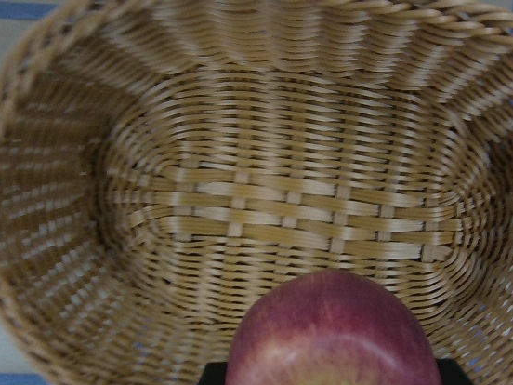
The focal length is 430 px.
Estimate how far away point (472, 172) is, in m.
0.287
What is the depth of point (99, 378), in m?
0.234
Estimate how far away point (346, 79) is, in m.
0.264
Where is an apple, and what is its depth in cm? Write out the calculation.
Location: (331, 362)
Edges: (229, 358), (433, 358)
Span in the image = 433 − 229 = 204 px
Real span ≈ 6.2 cm
Distance from the camera = focal length × real span / span in the image = 430 × 6.2 / 204 = 13.1 cm
